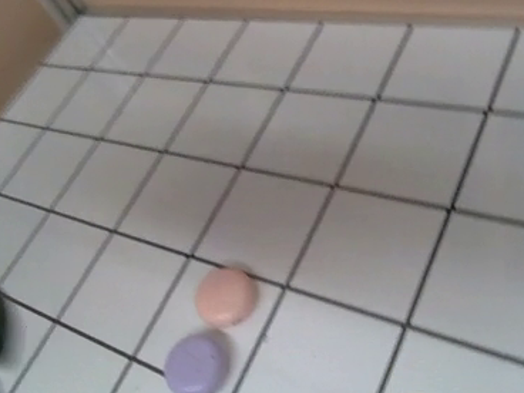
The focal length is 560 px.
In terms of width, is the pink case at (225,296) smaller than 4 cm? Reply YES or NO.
NO
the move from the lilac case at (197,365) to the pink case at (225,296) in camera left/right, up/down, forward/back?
right 2.0 cm, up 4.7 cm, forward 2.5 cm
